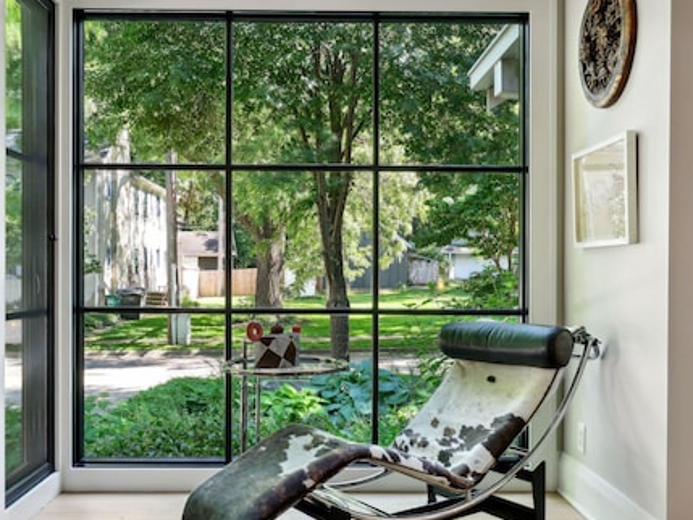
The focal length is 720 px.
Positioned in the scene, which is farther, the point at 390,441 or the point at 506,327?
the point at 390,441

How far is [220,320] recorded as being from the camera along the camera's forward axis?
3.62 m

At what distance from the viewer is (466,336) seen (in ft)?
10.2

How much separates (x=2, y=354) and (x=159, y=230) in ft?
3.48

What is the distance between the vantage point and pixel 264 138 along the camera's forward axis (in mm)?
3656

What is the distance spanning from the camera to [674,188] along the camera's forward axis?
2.60m

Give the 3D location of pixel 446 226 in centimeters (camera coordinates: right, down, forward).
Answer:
(51, -17, 372)

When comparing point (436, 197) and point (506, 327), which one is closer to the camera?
point (506, 327)

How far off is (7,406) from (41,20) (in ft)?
5.90

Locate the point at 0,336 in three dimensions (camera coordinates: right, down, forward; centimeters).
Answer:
(-137, 30, 280)

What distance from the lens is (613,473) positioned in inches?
119

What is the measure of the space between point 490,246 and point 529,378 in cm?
97

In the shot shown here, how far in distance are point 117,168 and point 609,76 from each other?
7.62ft

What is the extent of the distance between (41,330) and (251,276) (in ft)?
3.40

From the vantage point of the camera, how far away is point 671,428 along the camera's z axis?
2586 mm

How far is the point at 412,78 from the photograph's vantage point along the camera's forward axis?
371cm

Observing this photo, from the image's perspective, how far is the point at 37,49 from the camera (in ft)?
11.0

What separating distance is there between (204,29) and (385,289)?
1.60 metres

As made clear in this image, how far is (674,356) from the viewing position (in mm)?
2587

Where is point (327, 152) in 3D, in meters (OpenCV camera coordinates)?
(-0.10, -0.54, 3.67)
